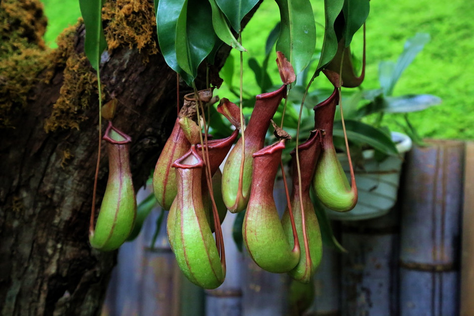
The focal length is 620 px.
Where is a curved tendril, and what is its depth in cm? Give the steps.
Position in the image: (299, 169)
Endpoints: (309, 263), (315, 71)
Size in pixels = sqrt((315 - 309)**2 + (263 - 71)**2) = 192 px
Actual size ~ 16.9 cm
Depth = focal length * actual size / size in pixels = 620 * 16.9 / 192 = 54.6 cm
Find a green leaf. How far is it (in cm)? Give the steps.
Position in the image: (366, 136)
Endpoints: (334, 123), (398, 152)
Size in pixels = sqrt((398 - 334)**2 + (152 - 123)**2) = 70 px
Actual size ~ 9.2 cm
Depth = focal length * actual size / size in pixels = 620 * 9.2 / 70 = 81.5 cm
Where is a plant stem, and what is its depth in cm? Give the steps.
Position in the image: (98, 162)
Endpoints: (92, 231), (98, 67)
Size in pixels = sqrt((98 - 92)**2 + (231 - 67)**2) = 164 px
Actual size ~ 15.6 cm
Depth = focal length * actual size / size in pixels = 620 * 15.6 / 164 = 59.0 cm
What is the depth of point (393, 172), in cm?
90.8
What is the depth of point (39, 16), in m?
0.860
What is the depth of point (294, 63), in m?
0.542
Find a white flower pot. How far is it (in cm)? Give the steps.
Position in the image: (375, 182)
Endpoints: (352, 219), (405, 135)
Size in pixels = sqrt((405 - 352)**2 + (219 - 135)**2) = 99 px
Actual size ~ 14.6 cm
Depth = focal length * actual size / size in pixels = 620 * 14.6 / 99 = 91.4 cm
